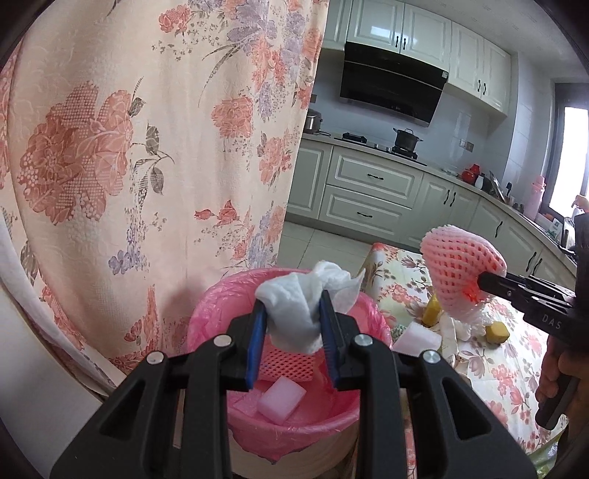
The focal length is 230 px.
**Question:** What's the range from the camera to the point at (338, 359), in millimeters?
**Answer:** About 71 mm

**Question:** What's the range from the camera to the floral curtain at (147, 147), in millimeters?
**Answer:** About 173 mm

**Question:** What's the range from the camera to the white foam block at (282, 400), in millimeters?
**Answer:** About 282 mm

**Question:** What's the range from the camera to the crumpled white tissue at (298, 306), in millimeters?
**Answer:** About 107 mm

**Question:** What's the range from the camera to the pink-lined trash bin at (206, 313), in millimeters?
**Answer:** About 246 mm

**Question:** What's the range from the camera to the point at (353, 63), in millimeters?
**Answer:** About 1425 mm

